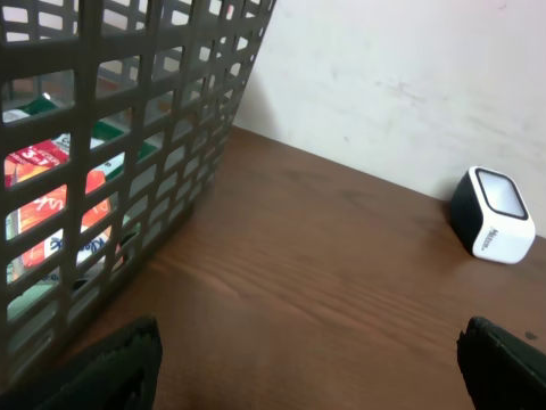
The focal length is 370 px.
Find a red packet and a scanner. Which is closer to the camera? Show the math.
Red packet: at (39, 161), depth: about 28.3 cm
Scanner: at (494, 214), depth: about 49.0 cm
Depths: 28.3 < 49.0
Closer: red packet
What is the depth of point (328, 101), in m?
0.58
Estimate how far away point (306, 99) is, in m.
0.59
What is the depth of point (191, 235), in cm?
36.5
